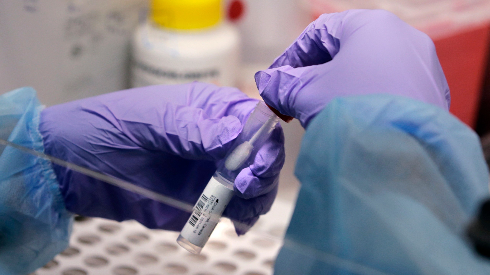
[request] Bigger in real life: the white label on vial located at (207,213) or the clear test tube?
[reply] clear test tube
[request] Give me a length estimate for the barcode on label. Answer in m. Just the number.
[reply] 0.019
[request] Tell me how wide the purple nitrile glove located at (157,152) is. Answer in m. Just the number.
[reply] 0.094
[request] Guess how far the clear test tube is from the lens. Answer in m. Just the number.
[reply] 0.367
